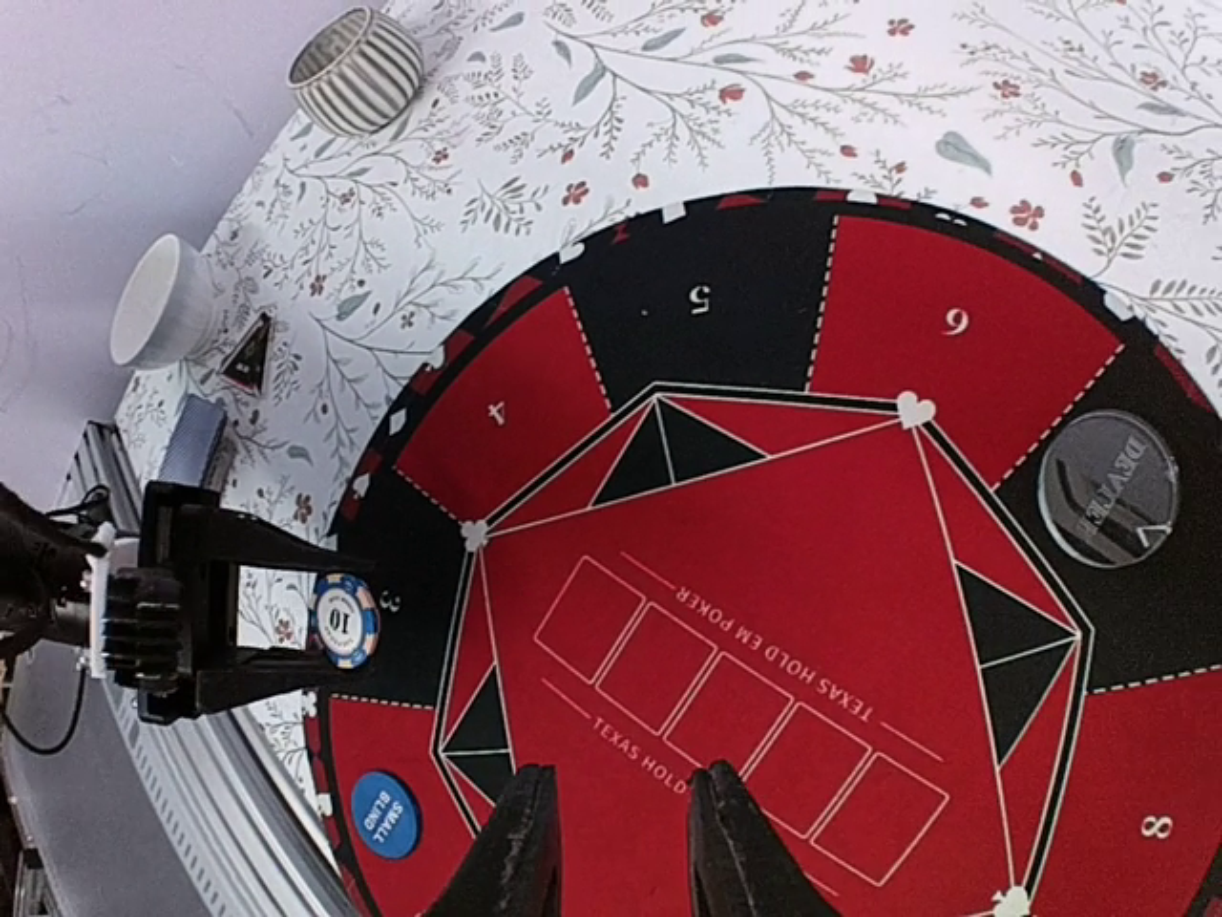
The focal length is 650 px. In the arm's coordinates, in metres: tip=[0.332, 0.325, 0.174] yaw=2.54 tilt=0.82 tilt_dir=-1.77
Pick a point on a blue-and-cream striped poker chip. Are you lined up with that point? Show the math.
Blue-and-cream striped poker chip: pixel (346, 625)
Going straight down, the gripper lands at: (785, 697)
Error right in the image: about -0.162 m
Error up in the image: about 0.031 m
Image right, in the arm's axes = (cos(yaw), sin(yaw)) = (cos(2.54), sin(2.54)) = (-0.824, 0.566)
Image up, in the arm's axes = (-sin(yaw), cos(yaw)) = (-0.566, -0.824)
Move = error right * image right + error up * image up = -0.162 * (-0.824, 0.566) + 0.031 * (-0.566, -0.824) = (0.116, -0.117) m
Goal = tip + move = (0.332, 0.325) + (0.116, -0.117) = (0.448, 0.208) m
Distance to move = sqrt(0.116^2 + (-0.117)^2) = 0.165 m
Lined up (within 0.02 m)? 0.165 >= 0.02, so no
